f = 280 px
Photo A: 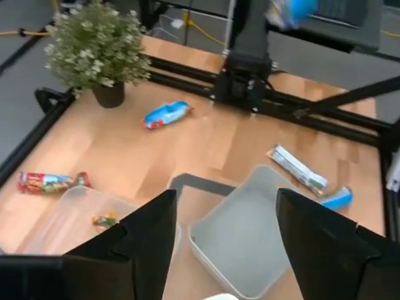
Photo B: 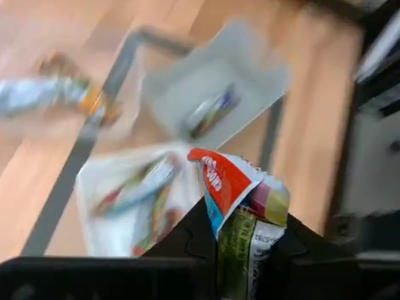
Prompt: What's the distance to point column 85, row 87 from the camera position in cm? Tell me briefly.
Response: Roughly 40.4 cm.

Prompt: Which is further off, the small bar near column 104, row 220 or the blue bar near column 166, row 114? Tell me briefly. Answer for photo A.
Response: The blue bar sits farther back.

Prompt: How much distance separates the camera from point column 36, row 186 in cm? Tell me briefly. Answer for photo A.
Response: 49.6 cm.

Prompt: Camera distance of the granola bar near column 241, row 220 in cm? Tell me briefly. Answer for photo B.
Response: Close to 7.0 cm.

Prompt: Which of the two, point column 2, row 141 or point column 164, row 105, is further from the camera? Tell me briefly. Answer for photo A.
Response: Point column 2, row 141 sits farther back.

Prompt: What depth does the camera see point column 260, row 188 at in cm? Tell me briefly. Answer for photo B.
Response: Point column 260, row 188 sits about 7.4 cm away.

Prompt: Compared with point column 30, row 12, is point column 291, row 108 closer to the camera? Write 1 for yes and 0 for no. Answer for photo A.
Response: 1

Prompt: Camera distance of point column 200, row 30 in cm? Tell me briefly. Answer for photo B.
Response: About 50.7 cm from the camera.

